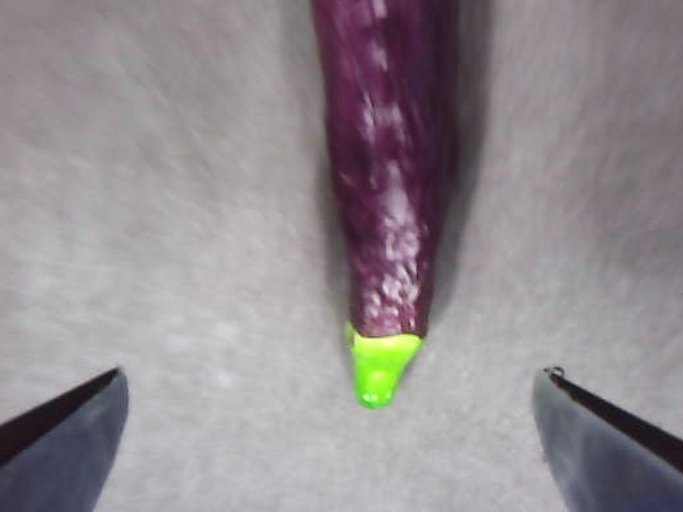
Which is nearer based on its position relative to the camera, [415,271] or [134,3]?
[415,271]

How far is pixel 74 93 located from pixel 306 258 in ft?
0.313

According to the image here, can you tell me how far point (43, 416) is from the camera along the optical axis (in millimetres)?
84

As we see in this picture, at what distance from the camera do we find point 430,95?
148 mm

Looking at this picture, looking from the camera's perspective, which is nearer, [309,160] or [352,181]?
[352,181]

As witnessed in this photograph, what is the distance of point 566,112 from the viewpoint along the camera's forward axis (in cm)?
17.1

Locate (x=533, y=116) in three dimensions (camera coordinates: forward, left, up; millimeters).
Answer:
(172, -56, 40)

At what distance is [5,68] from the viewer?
20.1cm

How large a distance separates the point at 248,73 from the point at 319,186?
0.138 ft

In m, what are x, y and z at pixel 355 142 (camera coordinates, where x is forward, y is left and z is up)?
(0.149, -0.003, 0.029)

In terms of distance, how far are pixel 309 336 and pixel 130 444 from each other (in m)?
0.098

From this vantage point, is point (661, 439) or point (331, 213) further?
point (331, 213)

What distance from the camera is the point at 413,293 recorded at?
160mm

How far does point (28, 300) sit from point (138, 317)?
4.3cm

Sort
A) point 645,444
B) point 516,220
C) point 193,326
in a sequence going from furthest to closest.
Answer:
1. point 193,326
2. point 516,220
3. point 645,444

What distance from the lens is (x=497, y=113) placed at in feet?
0.572

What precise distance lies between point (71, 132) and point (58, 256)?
0.141 feet

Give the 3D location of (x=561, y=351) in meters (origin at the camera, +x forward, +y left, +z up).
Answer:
(0.179, -0.067, -0.029)

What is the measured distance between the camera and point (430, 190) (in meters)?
0.152

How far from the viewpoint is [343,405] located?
19.4 cm

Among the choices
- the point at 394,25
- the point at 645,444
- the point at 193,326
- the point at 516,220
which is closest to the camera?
the point at 645,444

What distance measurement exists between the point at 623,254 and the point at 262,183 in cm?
11.1

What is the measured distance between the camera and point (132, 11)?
191mm
